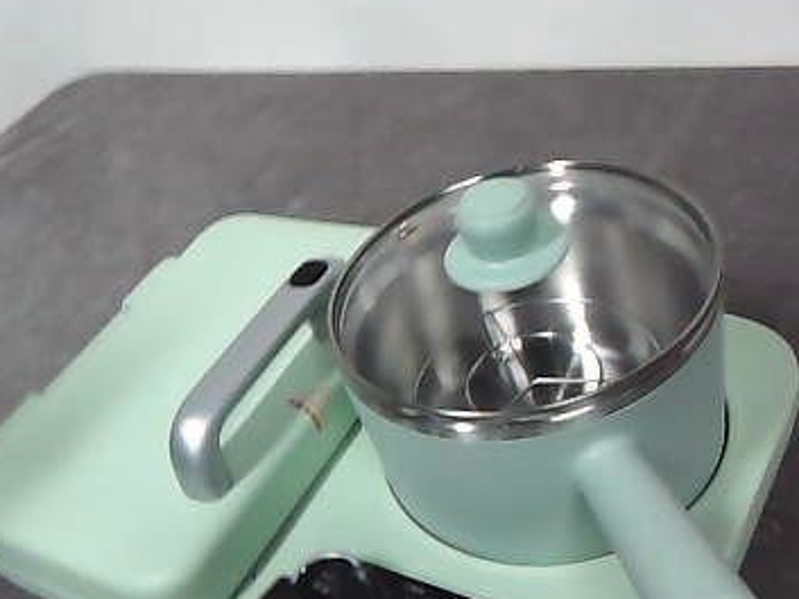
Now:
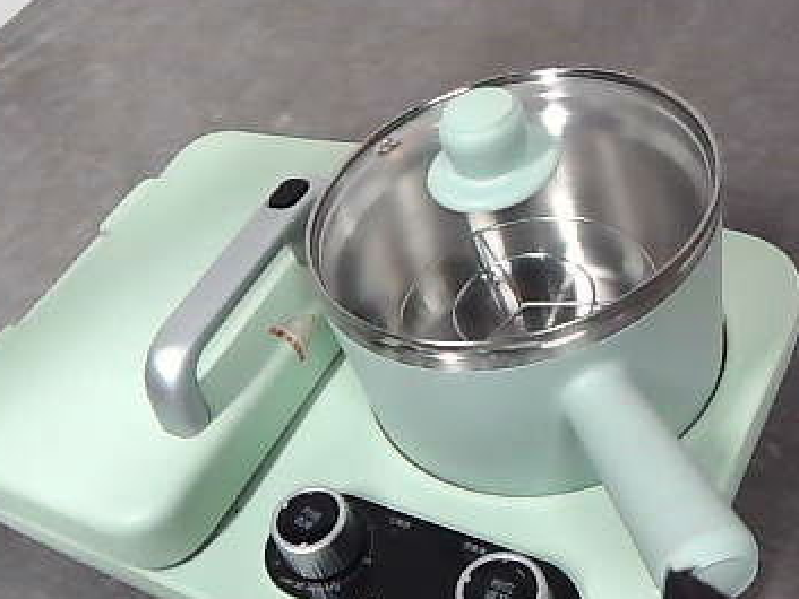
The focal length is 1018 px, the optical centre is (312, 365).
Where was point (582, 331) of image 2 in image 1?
[590, 405]
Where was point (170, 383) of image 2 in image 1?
[193, 450]
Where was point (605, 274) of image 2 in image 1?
[611, 354]
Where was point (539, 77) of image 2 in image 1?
[549, 170]
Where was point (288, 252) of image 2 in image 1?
[308, 327]
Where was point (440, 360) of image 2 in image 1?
[455, 430]
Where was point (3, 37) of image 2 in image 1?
[25, 122]
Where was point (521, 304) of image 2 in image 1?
[531, 380]
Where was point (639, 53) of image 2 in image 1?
[637, 148]
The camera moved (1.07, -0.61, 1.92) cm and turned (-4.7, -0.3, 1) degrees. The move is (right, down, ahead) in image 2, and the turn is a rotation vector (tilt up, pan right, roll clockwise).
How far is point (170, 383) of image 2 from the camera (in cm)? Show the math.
In image 1: (193, 450)
Lens distortion: small
With the camera's turn undone = (193, 450) rotated by (4.7, 0.3, -1) degrees = (200, 368)
Disparity in x = 200 - 170 = 30 px
Pixels from centre = 200 - 312 = -112 px
Depth = (focal length * move right - pixels from centre * move ahead) / disparity = (1018 * 1.07 - (-112) * 1.92) / 30 = (1089.26 - (-215.04)) / 30 = 1304.3 / 30 = 43.5 cm
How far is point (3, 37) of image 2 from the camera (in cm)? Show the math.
In image 1: (25, 122)
Lens distortion: small
With the camera's turn undone = (25, 122) rotated by (4.7, 0.3, -1) degrees = (19, 37)
Disparity in x = 19 - 3 = 16 px
Pixels from centre = 19 - 312 = -293 px
Depth = (focal length * move right - pixels from centre * move ahead) / disparity = (1018 * 1.07 - (-293) * 1.92) / 16 = (1089.26 - (-562.56)) / 16 = 1651.82 / 16 = 103.2 cm
